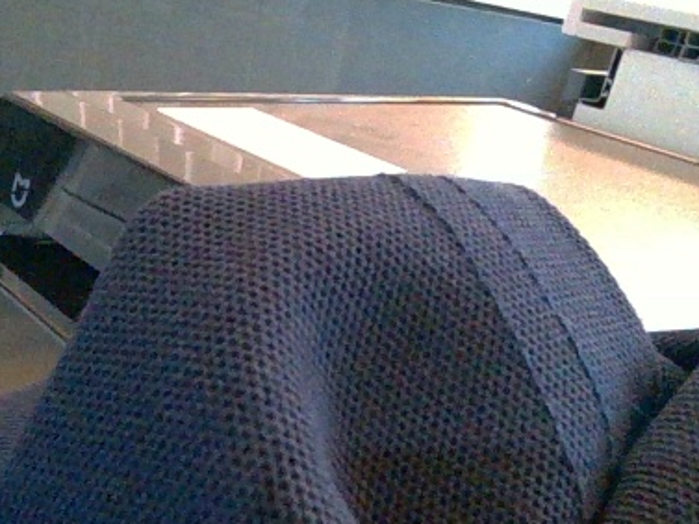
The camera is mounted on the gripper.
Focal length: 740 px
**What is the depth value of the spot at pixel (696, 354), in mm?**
Close to 80 millimetres.

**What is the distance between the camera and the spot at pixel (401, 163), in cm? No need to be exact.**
43 centimetres from the camera.

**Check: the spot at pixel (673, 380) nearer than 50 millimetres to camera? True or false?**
false

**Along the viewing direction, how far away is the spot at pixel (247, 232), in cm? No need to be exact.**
About 7 centimetres.

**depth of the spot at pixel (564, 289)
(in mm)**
The spot at pixel (564, 289) sits about 74 millimetres away.

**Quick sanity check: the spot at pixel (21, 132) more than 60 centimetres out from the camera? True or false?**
false

